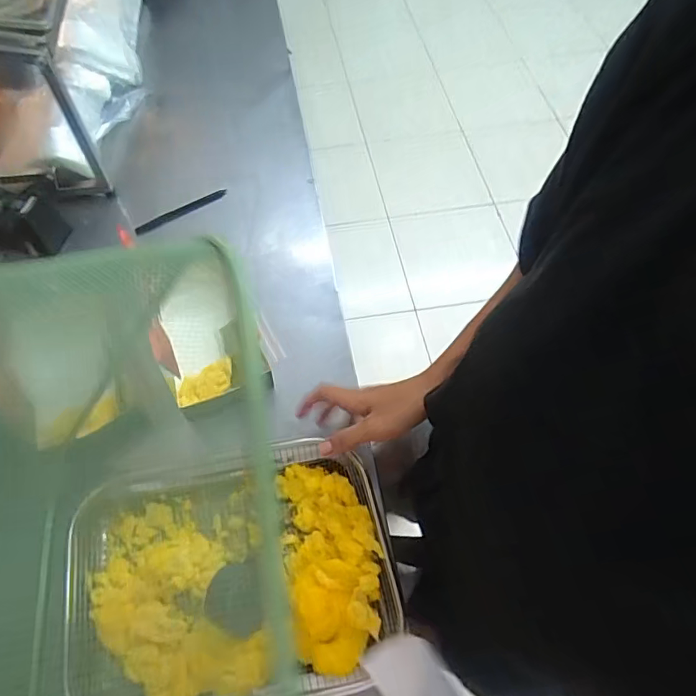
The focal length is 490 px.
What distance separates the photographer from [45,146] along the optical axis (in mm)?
656

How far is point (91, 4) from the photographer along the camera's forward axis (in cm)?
76.5

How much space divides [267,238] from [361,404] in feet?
1.111

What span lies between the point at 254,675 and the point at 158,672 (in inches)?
3.36

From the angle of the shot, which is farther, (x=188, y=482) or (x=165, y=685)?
(x=188, y=482)

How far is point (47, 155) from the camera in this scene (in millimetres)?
667

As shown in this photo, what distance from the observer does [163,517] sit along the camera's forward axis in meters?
0.501

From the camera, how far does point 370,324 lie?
6.064ft

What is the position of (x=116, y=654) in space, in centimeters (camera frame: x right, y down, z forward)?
(-20.7, 27.2, 42.6)

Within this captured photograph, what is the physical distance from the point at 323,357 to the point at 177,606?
30.8 centimetres

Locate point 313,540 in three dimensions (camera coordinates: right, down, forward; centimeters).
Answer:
(-3.8, 19.0, 49.2)

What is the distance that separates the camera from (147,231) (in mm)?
678

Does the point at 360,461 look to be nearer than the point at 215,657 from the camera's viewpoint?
No

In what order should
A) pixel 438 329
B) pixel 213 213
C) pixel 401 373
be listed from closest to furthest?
pixel 213 213 → pixel 438 329 → pixel 401 373

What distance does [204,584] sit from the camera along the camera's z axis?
48.0cm

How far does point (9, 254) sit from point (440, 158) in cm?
155.1

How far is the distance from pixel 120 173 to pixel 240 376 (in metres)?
0.376

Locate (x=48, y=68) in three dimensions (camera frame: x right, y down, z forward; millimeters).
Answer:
(-351, -326, 522)

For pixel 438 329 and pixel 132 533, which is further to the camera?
pixel 438 329

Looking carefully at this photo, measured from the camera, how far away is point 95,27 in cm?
75.5

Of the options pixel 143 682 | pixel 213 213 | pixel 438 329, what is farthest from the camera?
pixel 438 329

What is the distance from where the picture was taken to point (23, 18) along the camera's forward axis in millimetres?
508

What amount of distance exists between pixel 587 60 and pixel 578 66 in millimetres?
32
